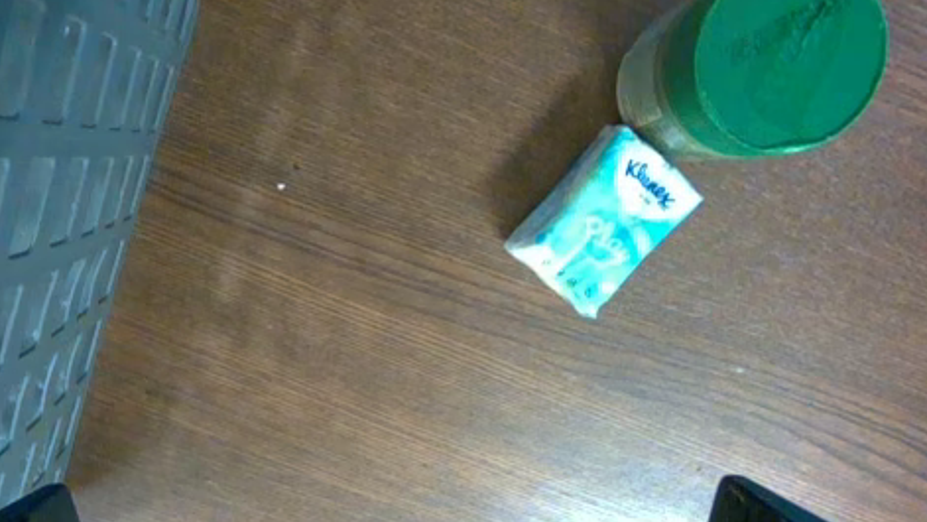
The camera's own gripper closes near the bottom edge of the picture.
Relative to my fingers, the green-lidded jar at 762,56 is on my right.
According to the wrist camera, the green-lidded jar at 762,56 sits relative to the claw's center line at 49 mm up.
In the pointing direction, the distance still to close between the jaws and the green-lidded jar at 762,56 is 158 mm.
